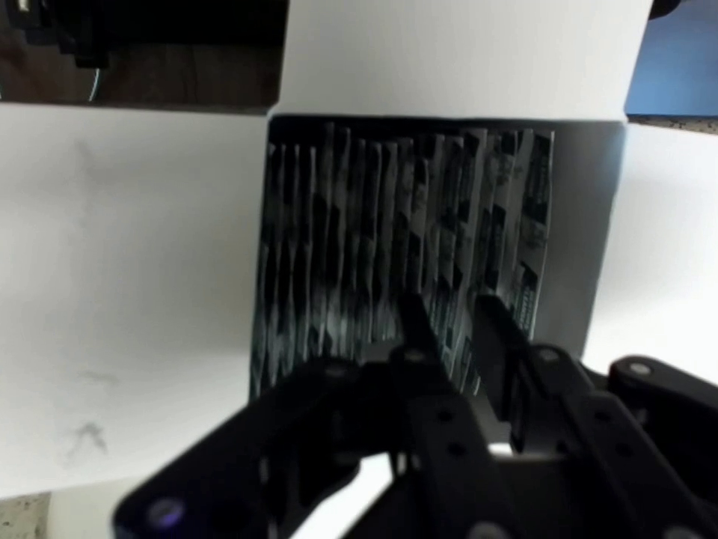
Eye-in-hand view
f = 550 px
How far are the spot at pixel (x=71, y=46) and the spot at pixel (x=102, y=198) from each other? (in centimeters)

27.0

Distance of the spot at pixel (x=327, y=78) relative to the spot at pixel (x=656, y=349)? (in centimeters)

12.6

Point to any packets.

(x=329, y=239)

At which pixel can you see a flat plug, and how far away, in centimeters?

No flat plug in this image.

